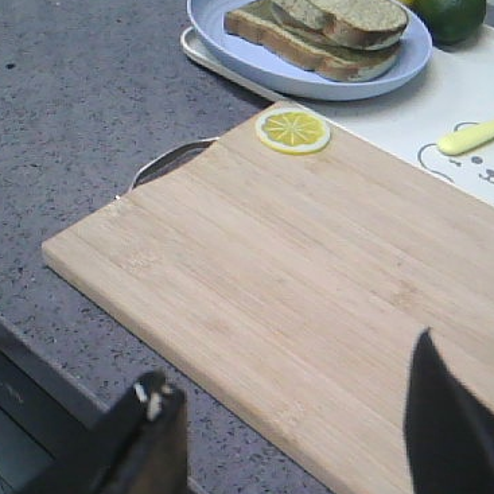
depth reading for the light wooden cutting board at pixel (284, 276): 0.399 m.
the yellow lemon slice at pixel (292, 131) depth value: 0.502 m.
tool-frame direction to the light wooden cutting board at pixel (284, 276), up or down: Down.
